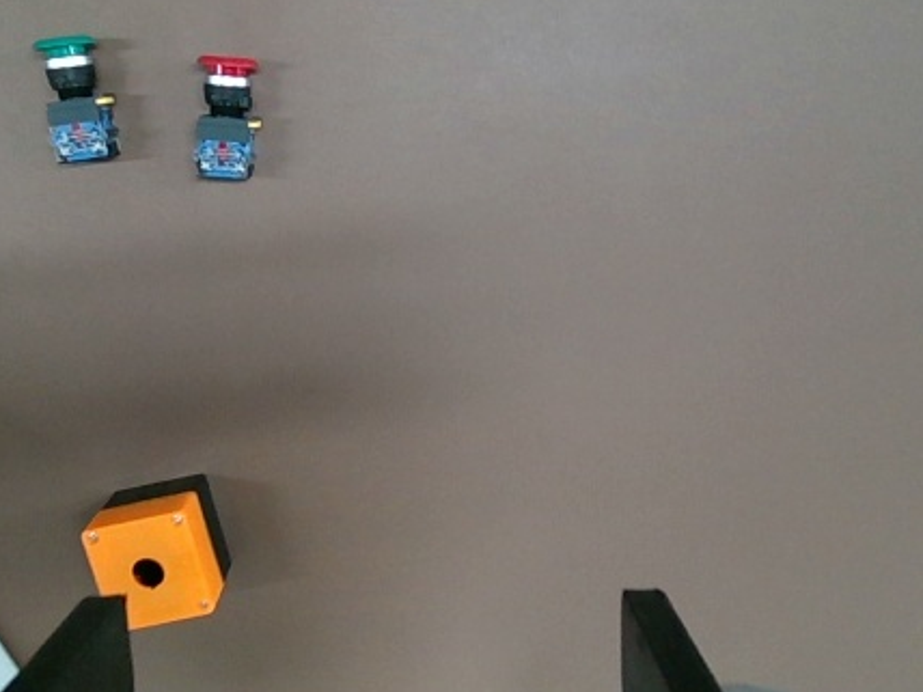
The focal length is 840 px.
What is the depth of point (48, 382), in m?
0.598
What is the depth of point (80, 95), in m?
0.542
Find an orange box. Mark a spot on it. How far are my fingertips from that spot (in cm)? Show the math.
Where the fingertips would meet: at (377, 606), depth ≈ 16.4 cm
Orange box: at (156, 542), depth ≈ 55.9 cm
Forward = object depth - fingertip depth = 55.9 - 16.4 = 39.5 cm
Right of the fingertips ≈ -17.5 cm
Down from the fingertips ≈ 10.1 cm
Distance = √(forward² + right² + down²) = √(39.5² + (-17.5)² + 10.1²) = 44.4 cm
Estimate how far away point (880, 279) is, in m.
0.599
